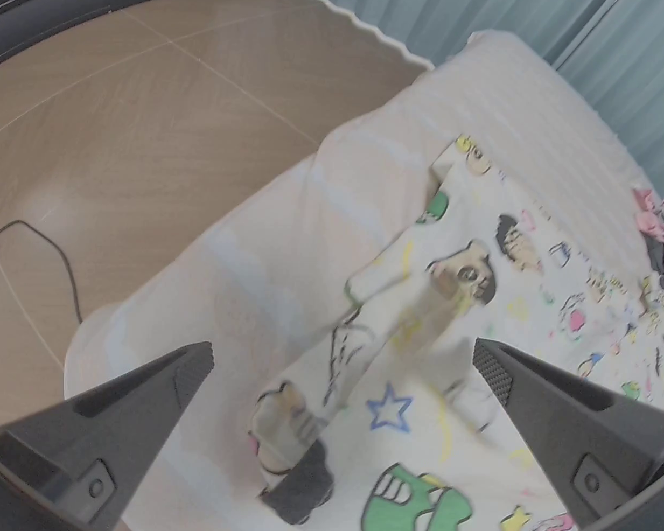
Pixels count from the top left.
Guess how far the spot at pixel (x=237, y=362) is from the lens.
A. 12.4 cm
B. 7.3 cm
A
Find the depth of the spot at pixel (x=186, y=310).
A. 7.8 cm
B. 13.2 cm
B
I need to know which is nearer the camera, the spot at pixel (x=286, y=16) or the spot at pixel (x=468, y=201).
A. the spot at pixel (x=468, y=201)
B. the spot at pixel (x=286, y=16)
A
Which is closer: the spot at pixel (x=403, y=432), the spot at pixel (x=584, y=212)?
A. the spot at pixel (x=584, y=212)
B. the spot at pixel (x=403, y=432)
B
What depth would a depth sensor at the camera report for the spot at pixel (x=529, y=7)?
A. 183.8 cm
B. 290.4 cm
C. 116.3 cm
D. 73.6 cm
D
Find the distance between the spot at pixel (x=403, y=432) and the spot at pixel (x=584, y=212).
A. 38.9 cm
B. 23.2 cm
C. 65.0 cm
D. 108.8 cm
A
How much distance lies between the spot at pixel (x=468, y=201) and the spot at pixel (x=529, y=7), point to point?
A. 631.2 cm
B. 141.9 cm
C. 1331.5 cm
D. 299.2 cm
B
